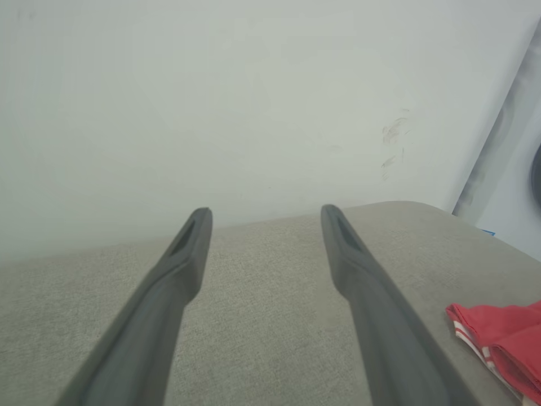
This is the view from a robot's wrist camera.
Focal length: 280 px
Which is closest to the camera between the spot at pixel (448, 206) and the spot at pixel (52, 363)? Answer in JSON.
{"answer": "spot at pixel (52, 363)"}
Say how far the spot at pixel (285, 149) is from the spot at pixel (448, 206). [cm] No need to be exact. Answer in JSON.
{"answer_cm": 83}
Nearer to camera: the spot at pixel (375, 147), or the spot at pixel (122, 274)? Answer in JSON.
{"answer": "spot at pixel (122, 274)"}
